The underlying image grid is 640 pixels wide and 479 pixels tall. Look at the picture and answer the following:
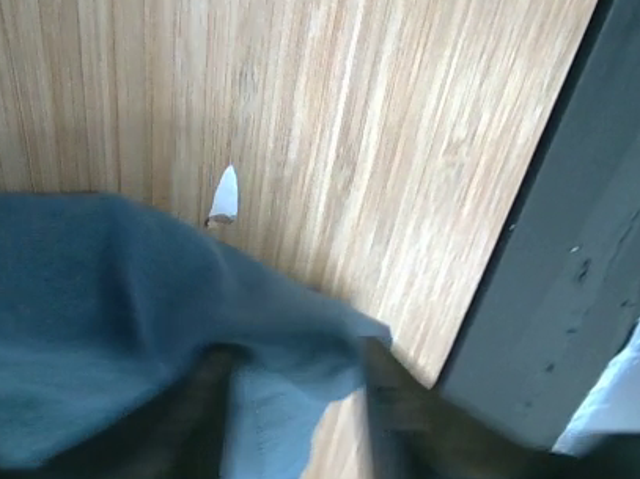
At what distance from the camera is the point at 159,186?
13.0cm

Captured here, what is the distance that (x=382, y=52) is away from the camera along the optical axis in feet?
0.44

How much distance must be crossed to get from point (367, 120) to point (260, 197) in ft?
0.10

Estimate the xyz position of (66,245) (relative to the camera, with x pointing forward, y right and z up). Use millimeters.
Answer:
(119, -49, -1)

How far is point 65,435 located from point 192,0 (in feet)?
0.35

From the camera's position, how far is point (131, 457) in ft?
0.24

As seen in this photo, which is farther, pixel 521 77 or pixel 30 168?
pixel 521 77

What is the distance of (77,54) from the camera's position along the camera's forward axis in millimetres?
106

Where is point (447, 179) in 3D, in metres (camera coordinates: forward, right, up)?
(0.170, 0.035, 0.016)

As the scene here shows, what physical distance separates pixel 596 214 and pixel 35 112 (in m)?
0.18

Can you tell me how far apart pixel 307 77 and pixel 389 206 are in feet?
0.16

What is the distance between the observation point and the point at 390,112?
0.15m

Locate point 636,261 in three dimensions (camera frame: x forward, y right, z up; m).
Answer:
(0.243, 0.124, -0.009)

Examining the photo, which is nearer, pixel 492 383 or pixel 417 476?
pixel 417 476

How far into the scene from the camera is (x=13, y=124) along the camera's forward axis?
10.8 centimetres

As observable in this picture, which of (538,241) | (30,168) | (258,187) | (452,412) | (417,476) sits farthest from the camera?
(538,241)

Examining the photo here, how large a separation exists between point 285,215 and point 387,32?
1.89 inches

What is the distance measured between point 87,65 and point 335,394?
10.2 cm

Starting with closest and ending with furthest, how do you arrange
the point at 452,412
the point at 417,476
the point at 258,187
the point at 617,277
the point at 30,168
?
the point at 417,476
the point at 452,412
the point at 30,168
the point at 258,187
the point at 617,277

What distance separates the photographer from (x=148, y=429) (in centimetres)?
8.4

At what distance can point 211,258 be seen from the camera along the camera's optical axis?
0.441 feet

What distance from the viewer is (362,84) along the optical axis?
0.14 m

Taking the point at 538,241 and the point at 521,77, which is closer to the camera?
the point at 521,77
